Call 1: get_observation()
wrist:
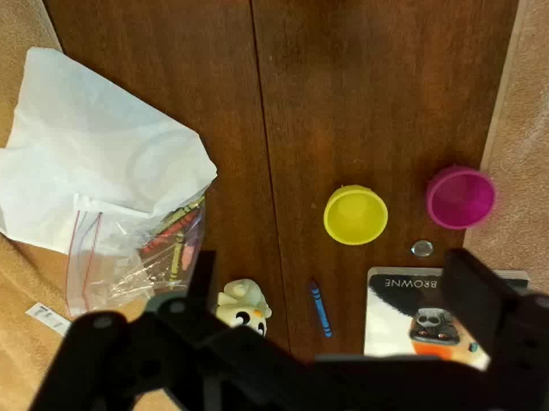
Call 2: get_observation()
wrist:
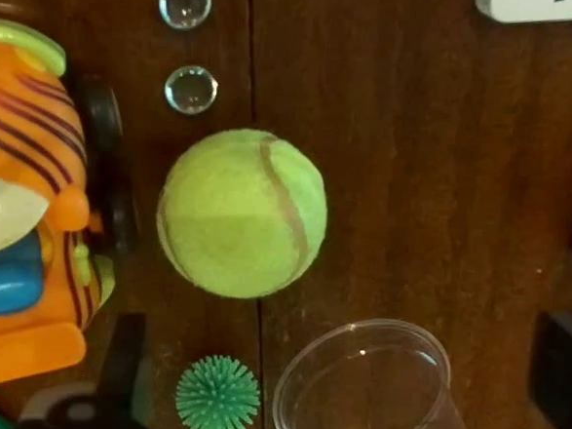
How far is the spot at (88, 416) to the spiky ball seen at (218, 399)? 0.213 meters
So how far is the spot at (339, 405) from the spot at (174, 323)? 0.104 meters
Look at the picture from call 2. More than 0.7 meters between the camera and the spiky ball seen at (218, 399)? no
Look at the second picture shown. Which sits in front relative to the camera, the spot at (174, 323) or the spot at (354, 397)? the spot at (174, 323)
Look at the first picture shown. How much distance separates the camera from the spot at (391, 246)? 0.453 meters
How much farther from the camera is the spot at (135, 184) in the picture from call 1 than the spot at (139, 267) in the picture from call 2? 0.117 meters
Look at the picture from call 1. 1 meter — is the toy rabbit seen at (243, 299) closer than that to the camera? yes
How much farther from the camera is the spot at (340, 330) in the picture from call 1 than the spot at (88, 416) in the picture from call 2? 0.402 meters
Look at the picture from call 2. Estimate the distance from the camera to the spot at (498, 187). 0.334 meters
